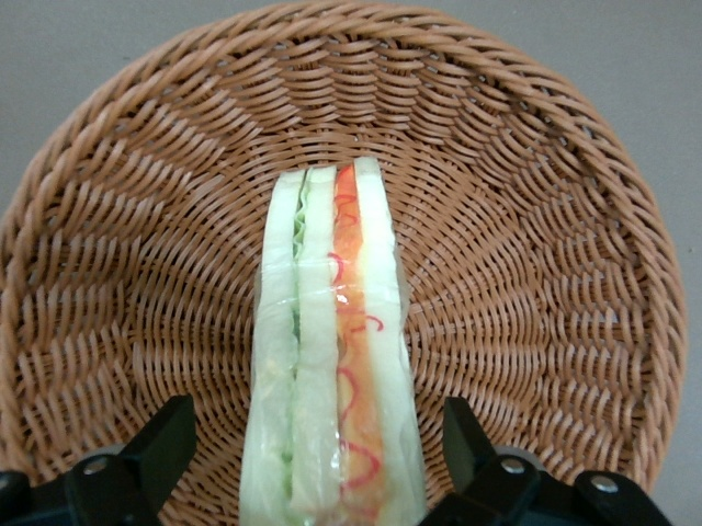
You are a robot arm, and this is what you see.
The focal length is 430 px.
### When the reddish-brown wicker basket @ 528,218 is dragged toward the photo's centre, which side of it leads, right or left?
left

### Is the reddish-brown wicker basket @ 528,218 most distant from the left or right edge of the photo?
left

